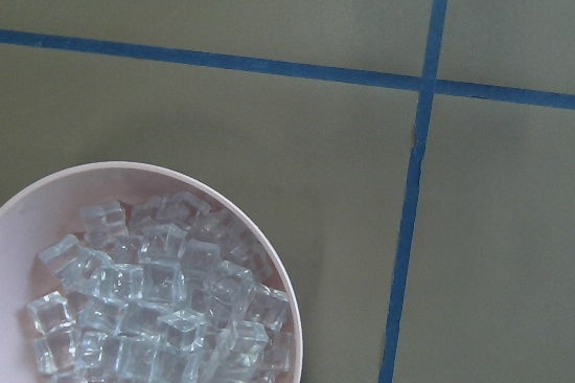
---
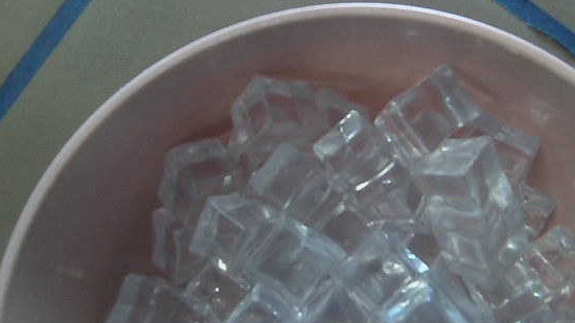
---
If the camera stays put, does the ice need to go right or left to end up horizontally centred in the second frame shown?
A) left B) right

A

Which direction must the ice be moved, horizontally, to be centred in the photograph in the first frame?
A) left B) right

B

